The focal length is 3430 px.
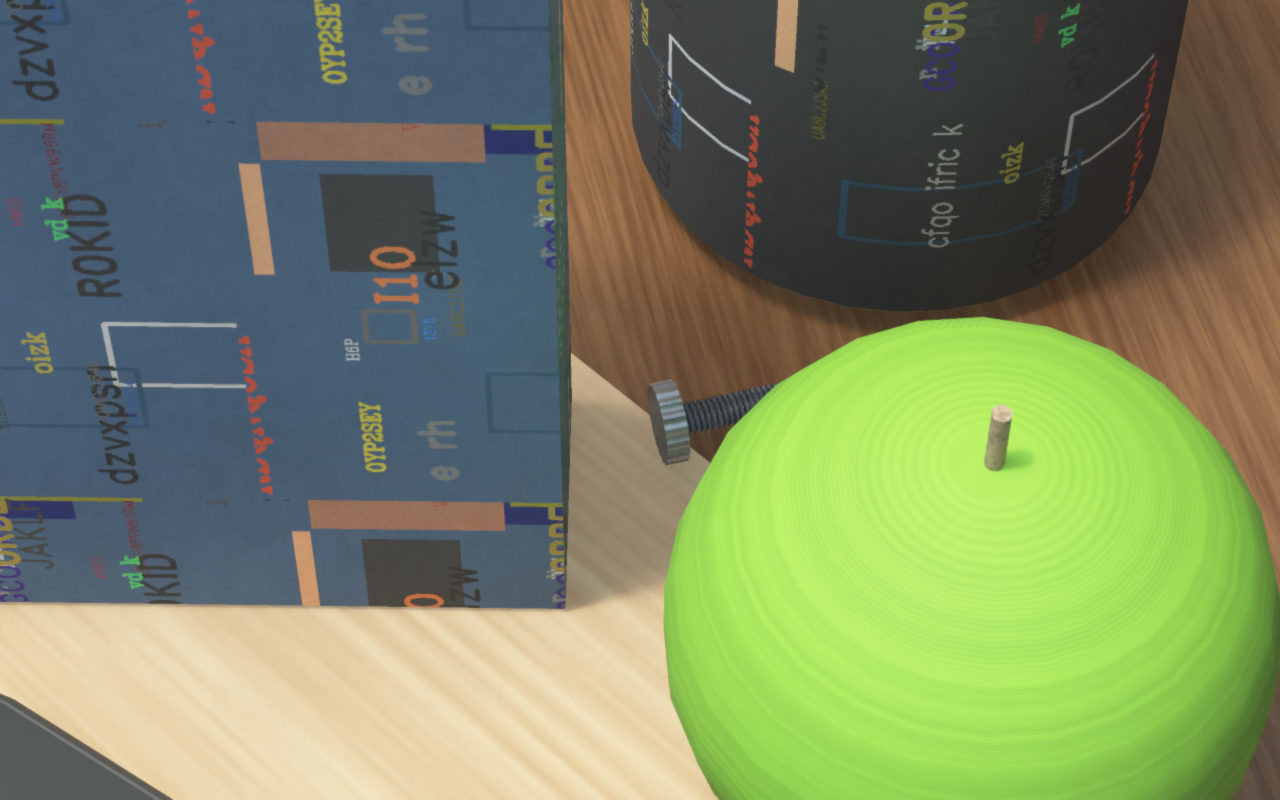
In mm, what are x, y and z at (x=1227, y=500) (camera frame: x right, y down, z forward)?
(72, 12, 419)

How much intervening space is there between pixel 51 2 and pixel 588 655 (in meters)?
0.138

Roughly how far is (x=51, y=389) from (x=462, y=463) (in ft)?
0.178

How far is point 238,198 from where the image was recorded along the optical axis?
407 mm

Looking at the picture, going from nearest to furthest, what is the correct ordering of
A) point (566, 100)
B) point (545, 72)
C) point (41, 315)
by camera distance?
point (545, 72)
point (41, 315)
point (566, 100)

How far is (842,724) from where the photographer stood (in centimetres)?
40.4

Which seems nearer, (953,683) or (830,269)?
(953,683)

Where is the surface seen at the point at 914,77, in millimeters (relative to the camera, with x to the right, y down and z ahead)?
(37, -44, 463)

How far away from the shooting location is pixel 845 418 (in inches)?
16.40

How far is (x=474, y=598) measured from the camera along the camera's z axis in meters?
0.478

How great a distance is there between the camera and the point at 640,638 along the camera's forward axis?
47.8 cm

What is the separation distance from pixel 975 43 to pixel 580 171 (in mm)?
90

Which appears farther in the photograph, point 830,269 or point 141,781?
point 830,269

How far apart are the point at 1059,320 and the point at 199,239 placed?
15.2 cm

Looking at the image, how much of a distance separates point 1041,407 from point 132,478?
0.123m

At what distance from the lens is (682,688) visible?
42.7 centimetres

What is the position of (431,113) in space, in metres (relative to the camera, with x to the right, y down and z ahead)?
(-0.024, -0.033, 0.394)

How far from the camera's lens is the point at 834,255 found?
1.631 ft

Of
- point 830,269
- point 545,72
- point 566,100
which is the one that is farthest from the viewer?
point 566,100

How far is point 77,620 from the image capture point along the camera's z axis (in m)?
0.480

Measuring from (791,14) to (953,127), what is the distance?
29 millimetres

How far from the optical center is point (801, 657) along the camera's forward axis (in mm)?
406

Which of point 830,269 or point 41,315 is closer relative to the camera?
point 41,315
